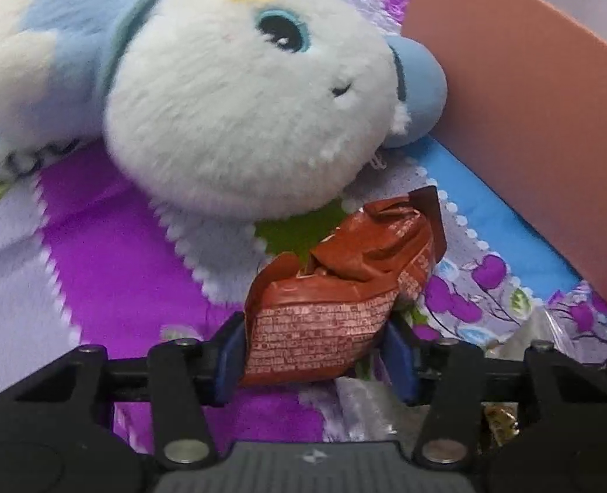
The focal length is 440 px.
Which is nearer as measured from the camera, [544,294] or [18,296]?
[18,296]

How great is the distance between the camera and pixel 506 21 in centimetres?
17.7

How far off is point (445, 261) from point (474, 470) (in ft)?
0.554

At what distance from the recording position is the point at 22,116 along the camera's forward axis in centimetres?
16.4

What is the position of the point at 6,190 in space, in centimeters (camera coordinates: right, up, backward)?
(-17.0, 2.9, -20.7)

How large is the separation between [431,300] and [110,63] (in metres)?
0.180

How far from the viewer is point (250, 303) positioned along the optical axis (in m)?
0.144

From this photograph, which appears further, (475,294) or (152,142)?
(475,294)

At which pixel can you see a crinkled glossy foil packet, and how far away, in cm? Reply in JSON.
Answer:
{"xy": [335, 309], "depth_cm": 14.1}

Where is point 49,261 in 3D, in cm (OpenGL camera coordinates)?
(-12.4, -0.9, -18.8)

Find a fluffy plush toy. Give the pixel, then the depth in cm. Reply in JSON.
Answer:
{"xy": [254, 111], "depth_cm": 14.4}

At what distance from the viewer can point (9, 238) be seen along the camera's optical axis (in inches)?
7.54

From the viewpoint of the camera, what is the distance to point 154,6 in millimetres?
151

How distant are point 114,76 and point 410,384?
0.152 m

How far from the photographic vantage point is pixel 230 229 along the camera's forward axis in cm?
20.7

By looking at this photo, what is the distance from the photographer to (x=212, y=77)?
0.461ft

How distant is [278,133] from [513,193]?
0.504 feet

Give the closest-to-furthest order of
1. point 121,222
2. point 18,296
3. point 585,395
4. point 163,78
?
point 585,395, point 163,78, point 18,296, point 121,222

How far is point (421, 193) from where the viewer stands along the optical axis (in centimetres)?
17.1
